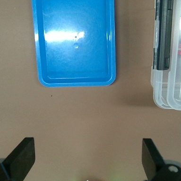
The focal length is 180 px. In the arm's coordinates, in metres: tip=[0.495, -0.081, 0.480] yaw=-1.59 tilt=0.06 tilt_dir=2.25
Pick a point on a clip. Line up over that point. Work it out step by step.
Clip: pixel (165, 32)
Spot straight below the gripper: (103, 80)
Error right in the image ≈ 0.156 m
Error up in the image ≈ 0.136 m
Image right, in the arm's axes = (cos(yaw), sin(yaw)) = (cos(-1.59), sin(-1.59)) = (-0.019, -1.000)
Image up, in the arm's axes = (-sin(yaw), cos(yaw)) = (1.000, -0.019)
Move = error right × image right + error up × image up = 0.156 × (-0.019, -1.000) + 0.136 × (1.000, -0.019) = (0.133, -0.159) m
Target = tip + move = (0.495, -0.081) + (0.133, -0.159) = (0.628, -0.240) m
Length of the move = √(0.133² + (-0.159)²) = 0.207 m
Lined up before the move (within 0.02 m)? 0.207 ≥ 0.02, so no
